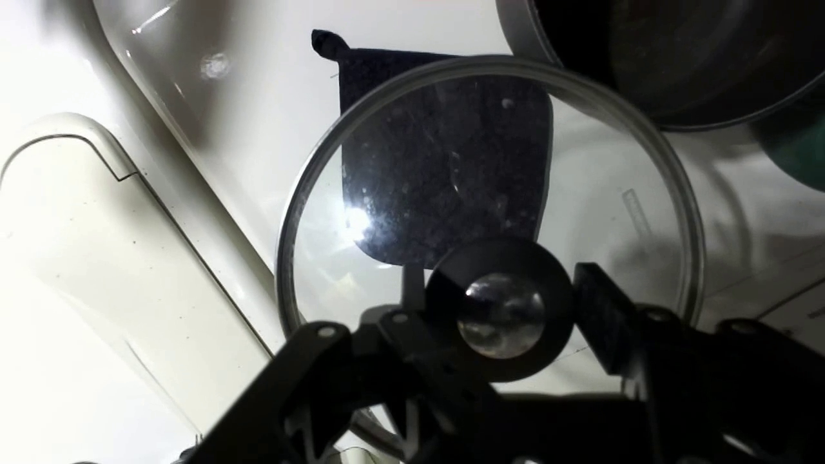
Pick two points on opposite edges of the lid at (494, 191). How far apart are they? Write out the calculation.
Real size ≈ 16.7 cm
Opposite edges: (291, 198), (689, 186)
Size in pixels = √((689 − 291)² + (198 − 186)²) = 398 px
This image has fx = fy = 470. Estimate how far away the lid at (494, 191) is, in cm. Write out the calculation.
Depth = focal length × real size ÷ size in pixels = 470 × 16.7 ÷ 398 = 19.7 cm
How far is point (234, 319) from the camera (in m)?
0.408
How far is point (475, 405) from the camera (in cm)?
8.5
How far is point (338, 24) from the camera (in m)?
0.336
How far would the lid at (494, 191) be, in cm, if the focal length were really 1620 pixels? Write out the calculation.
Depth = focal length × real size ÷ size in pixels = 1620 × 16.7 ÷ 398 = 68.0 cm
